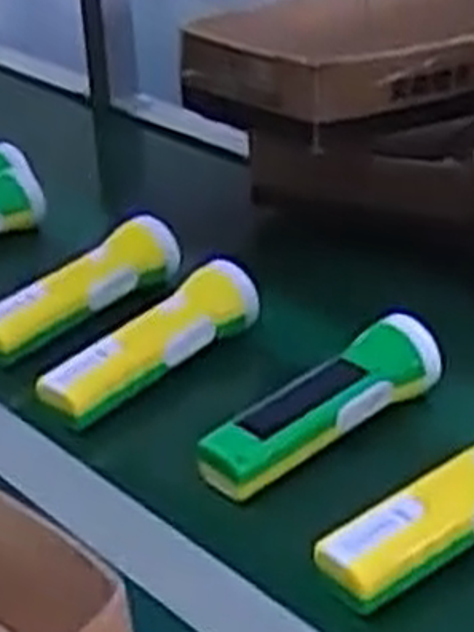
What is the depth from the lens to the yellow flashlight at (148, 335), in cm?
83.5
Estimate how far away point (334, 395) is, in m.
0.74
